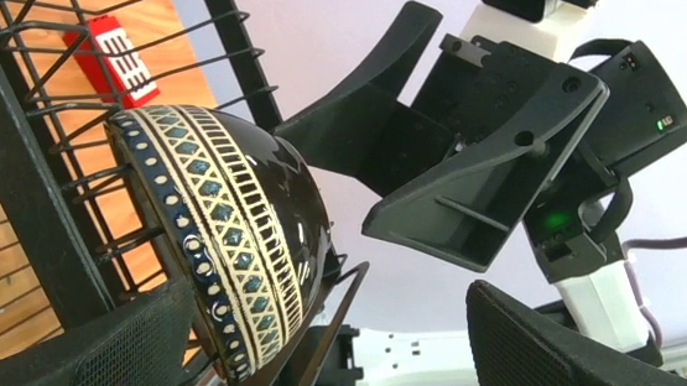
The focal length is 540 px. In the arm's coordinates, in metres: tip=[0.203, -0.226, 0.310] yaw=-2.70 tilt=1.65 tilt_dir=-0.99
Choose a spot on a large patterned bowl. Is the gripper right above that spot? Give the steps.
Large patterned bowl: pixel (222, 180)
Spot straight below the gripper: (226, 319)
Error right in the picture ≈ -0.027 m
Error up in the picture ≈ 0.032 m
Picture right, in the arm's axes = (cos(yaw), sin(yaw)) = (cos(-2.70), sin(-2.70)) = (-0.904, -0.427)
Picture up, in the arm's axes = (-sin(yaw), cos(yaw)) = (0.427, -0.904)
Move = error right × picture right + error up × picture up = -0.027 × (-0.904, -0.427) + 0.032 × (0.427, -0.904) = (0.038, -0.017) m
Goal = tip + move = (0.203, -0.226) + (0.038, -0.017) = (0.241, -0.243) m
Length of the move = √(0.038² + (-0.017)²) = 0.042 m
Lined up (within 0.02 m)? 0.042 ≥ 0.02, so no
